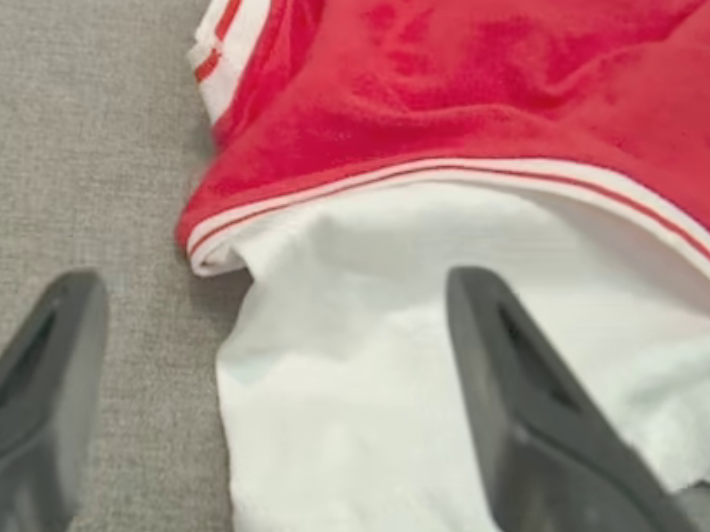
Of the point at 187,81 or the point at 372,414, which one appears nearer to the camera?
the point at 372,414

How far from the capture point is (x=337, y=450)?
173 mm

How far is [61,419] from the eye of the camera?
0.276 ft

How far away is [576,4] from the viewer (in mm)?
260

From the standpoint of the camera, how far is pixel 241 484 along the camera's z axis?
0.546 ft

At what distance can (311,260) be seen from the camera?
17.7cm

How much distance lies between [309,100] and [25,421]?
138 mm

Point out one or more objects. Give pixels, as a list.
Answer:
- white sleeve [438, 388]

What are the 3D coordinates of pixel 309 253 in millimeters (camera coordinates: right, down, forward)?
(-10, -2, 176)

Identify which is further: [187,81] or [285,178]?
[187,81]

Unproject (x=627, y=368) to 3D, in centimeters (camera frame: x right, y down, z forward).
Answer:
(5.7, 2.2, 19.2)

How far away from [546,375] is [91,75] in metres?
0.197

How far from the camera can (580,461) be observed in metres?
0.078

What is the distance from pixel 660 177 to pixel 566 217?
3.8cm

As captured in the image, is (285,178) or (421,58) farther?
(421,58)

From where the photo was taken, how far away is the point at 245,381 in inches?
7.24

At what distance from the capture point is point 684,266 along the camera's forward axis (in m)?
0.203
